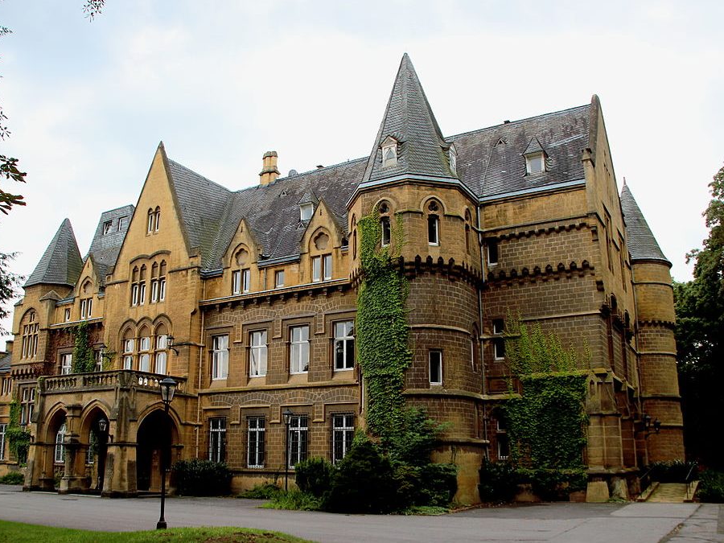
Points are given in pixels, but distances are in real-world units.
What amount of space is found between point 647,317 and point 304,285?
1699 centimetres

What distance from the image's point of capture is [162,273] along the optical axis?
3596cm

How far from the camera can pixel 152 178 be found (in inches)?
1493

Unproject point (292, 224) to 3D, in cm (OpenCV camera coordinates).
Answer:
(-332, -223, 3536)

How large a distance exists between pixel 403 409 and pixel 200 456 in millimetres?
11897

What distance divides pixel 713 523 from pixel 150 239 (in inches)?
1093

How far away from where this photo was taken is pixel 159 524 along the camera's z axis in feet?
53.9

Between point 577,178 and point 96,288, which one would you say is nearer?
point 577,178

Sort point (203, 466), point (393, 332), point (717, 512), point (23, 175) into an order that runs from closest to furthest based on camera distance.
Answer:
point (23, 175) < point (717, 512) < point (393, 332) < point (203, 466)

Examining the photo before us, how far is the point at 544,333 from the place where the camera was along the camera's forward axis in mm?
27426

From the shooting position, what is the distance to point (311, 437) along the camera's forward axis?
3010 cm

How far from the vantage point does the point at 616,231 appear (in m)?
33.1

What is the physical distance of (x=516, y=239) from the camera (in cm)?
2893

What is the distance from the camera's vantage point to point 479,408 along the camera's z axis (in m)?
27.4

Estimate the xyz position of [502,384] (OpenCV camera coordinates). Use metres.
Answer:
(5.27, 4.23, 27.92)

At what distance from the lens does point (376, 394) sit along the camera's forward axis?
26088 millimetres

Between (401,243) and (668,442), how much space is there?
57.6 feet

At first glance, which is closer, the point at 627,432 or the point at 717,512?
the point at 717,512

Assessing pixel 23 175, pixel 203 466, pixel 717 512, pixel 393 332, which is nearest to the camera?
pixel 23 175

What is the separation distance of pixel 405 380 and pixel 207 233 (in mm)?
15849

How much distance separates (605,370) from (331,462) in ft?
36.3

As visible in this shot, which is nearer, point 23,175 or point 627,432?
point 23,175

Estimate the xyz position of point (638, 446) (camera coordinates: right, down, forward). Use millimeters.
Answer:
(12223, 7758, 32989)
